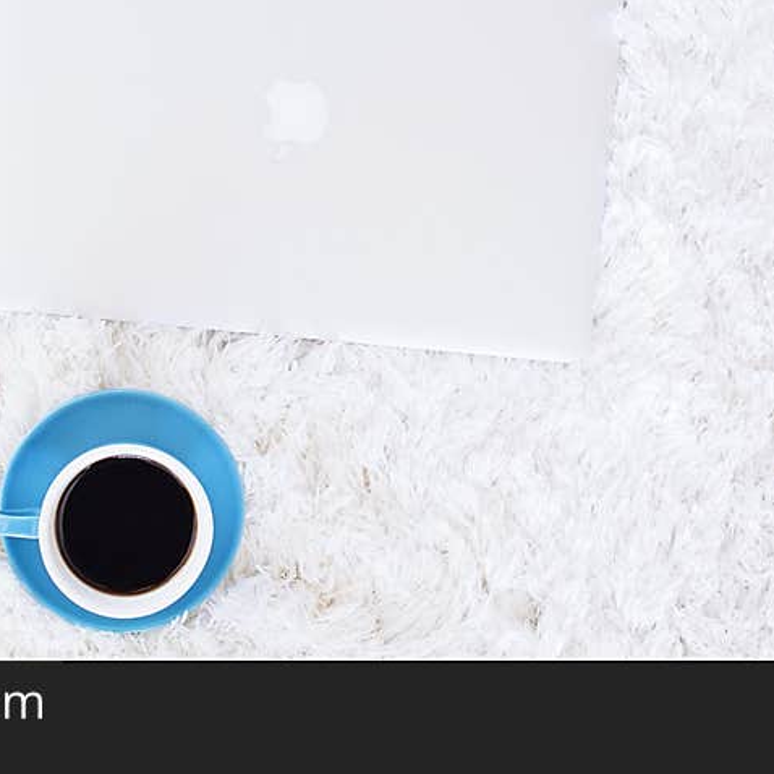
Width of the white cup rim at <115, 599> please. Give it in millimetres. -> Approx. 95 mm
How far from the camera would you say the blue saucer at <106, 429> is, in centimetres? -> Approx. 110.9 cm
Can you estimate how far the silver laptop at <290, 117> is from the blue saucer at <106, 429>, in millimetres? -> Approx. 204 mm
